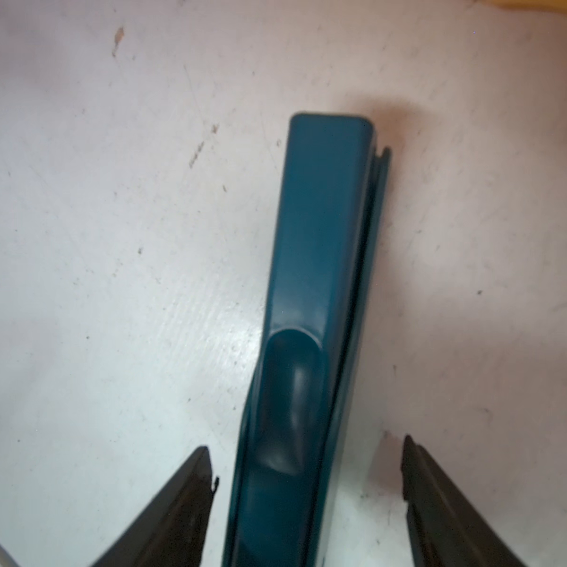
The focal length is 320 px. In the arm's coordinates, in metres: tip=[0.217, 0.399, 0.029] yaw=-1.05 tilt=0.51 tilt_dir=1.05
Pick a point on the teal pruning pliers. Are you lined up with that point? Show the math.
Teal pruning pliers: pixel (325, 246)
Where the gripper would land: (318, 464)
Gap right in the image ≈ 0.005 m
Gap up in the image ≈ 0.059 m
Image right, in the arm's axes = (cos(yaw), sin(yaw)) = (cos(-1.05), sin(-1.05)) = (0.498, -0.867)
Image up, in the arm's axes = (-sin(yaw), cos(yaw)) = (0.867, 0.498)
Move = gap right · image right + gap up · image up = 0.005 · (0.498, -0.867) + 0.059 · (0.867, 0.498) = (0.054, 0.025) m
Target = tip + move = (0.217, 0.399) + (0.054, 0.025) = (0.271, 0.424) m
Distance to move = √(0.054² + 0.025²) = 0.060 m
Lined up (within 0.02 m)? 0.060 ≥ 0.02, so no
